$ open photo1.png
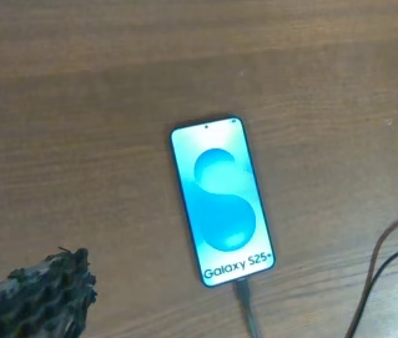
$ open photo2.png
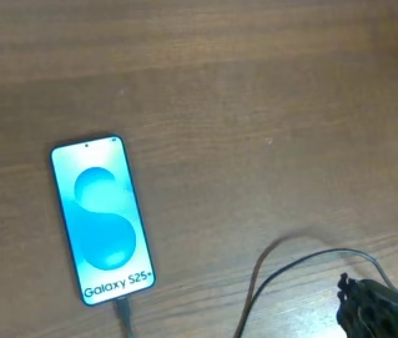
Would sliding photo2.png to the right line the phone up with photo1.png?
Yes.
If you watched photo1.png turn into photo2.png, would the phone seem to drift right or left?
Left.
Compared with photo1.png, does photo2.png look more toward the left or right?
Right.
